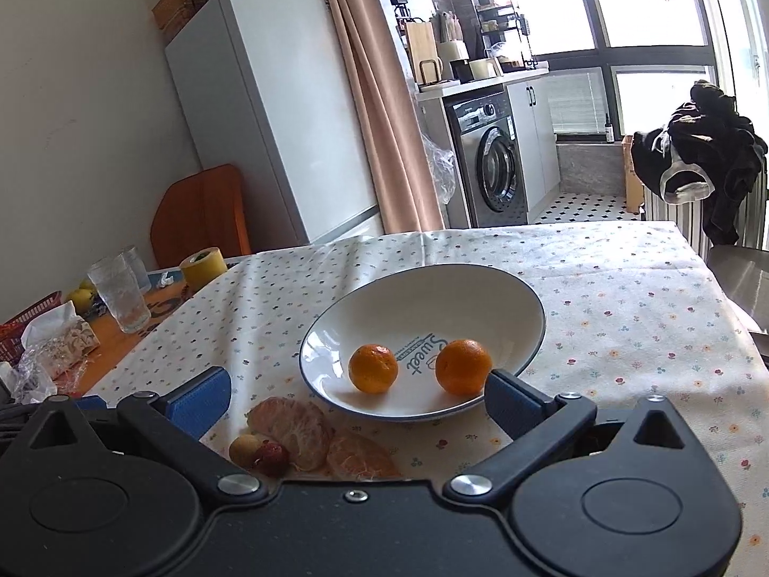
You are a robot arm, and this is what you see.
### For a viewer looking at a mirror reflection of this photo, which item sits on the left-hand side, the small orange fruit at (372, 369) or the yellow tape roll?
the small orange fruit

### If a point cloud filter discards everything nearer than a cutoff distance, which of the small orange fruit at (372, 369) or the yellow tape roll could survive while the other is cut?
the yellow tape roll

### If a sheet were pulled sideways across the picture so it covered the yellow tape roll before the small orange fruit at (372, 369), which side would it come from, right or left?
left

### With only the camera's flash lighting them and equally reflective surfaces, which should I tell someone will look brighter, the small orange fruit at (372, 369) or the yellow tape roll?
the small orange fruit

